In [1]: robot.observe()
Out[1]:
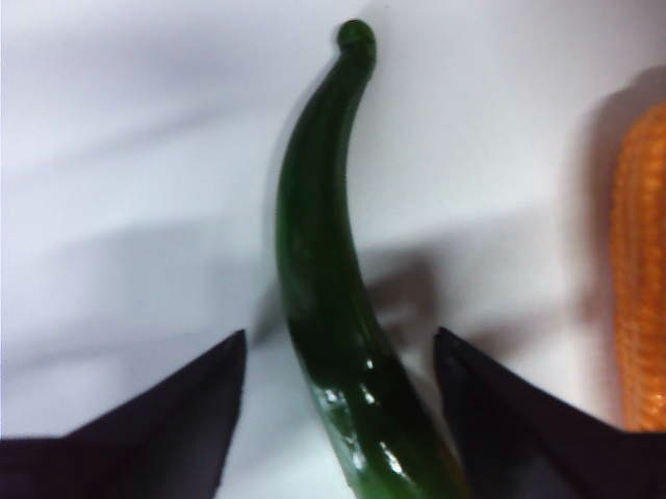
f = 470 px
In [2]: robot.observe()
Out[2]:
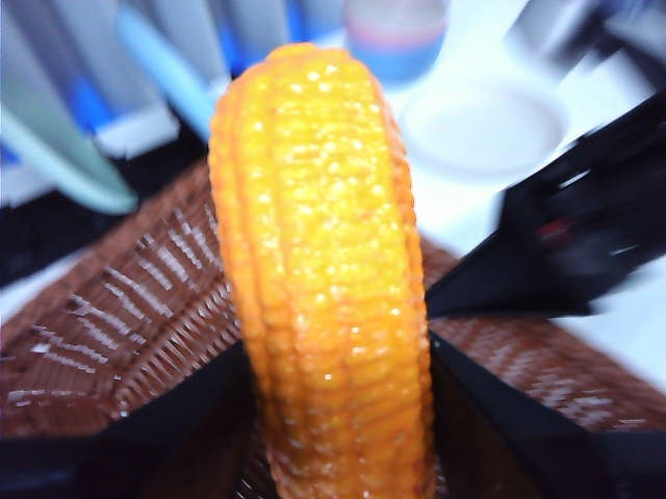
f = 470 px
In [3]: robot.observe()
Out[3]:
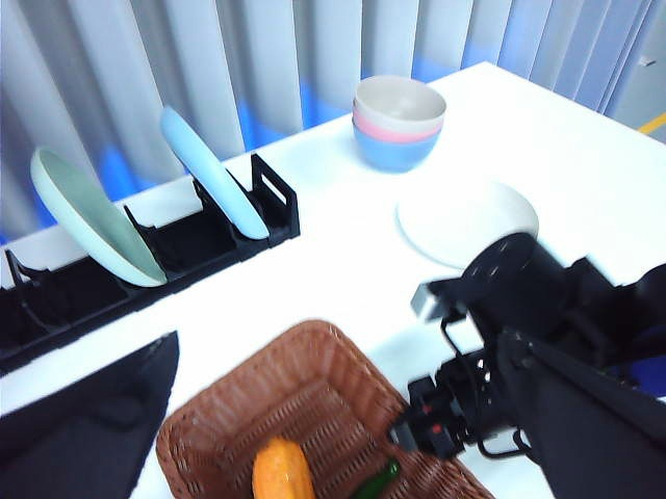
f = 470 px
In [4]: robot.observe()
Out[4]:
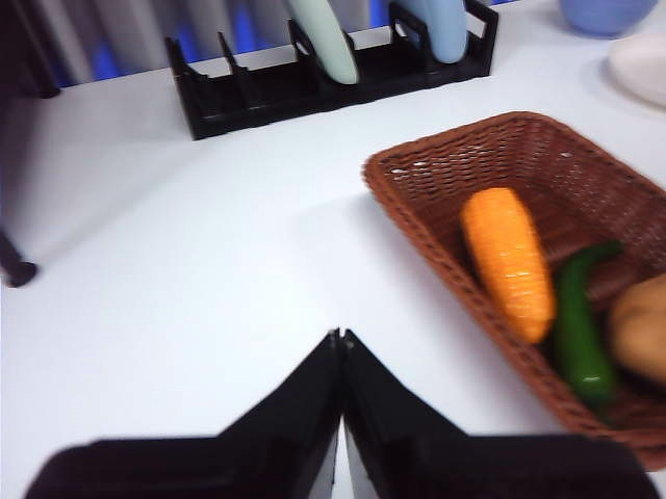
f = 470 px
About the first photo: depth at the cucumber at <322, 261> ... 11.6 cm
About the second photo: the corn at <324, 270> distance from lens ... 9.5 cm
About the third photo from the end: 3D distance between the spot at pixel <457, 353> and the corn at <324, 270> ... 4.6 cm
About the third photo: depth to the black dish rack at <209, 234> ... 66.2 cm
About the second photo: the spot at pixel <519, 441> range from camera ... 8.4 cm
